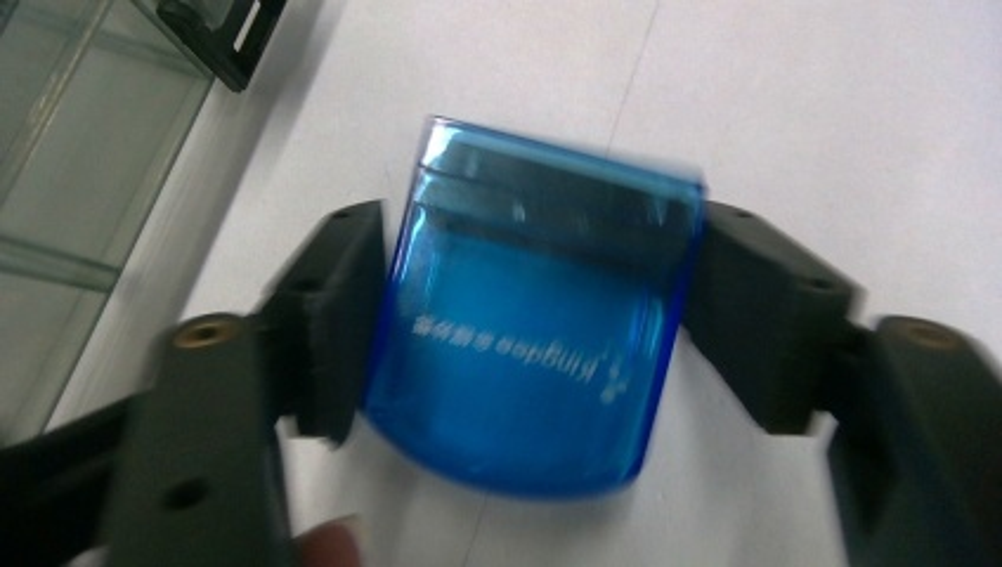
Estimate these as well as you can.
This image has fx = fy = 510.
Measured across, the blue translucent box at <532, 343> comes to 4.8 cm.
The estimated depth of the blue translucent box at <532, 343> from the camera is 8.5 cm.
